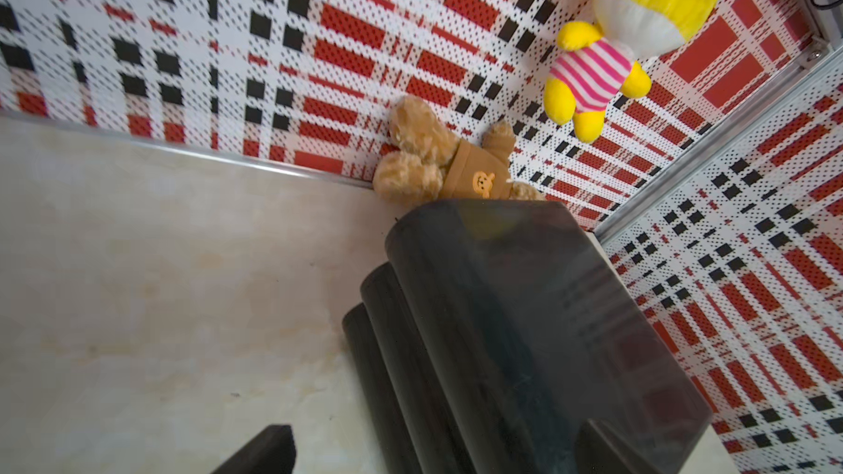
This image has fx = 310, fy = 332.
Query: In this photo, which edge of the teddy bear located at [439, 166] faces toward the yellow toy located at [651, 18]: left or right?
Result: right
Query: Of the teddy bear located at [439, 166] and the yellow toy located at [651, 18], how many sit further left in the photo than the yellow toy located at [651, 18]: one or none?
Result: one
